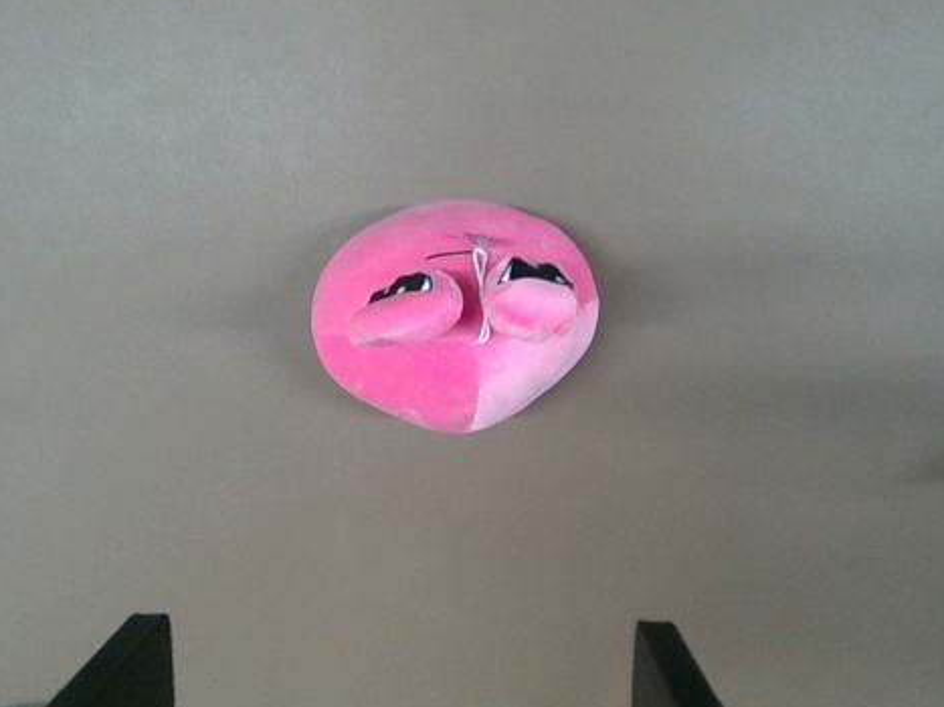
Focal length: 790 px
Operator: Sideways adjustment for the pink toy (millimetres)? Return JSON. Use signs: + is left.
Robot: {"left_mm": -12}
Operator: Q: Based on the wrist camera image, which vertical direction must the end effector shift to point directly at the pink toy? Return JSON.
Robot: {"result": "up"}
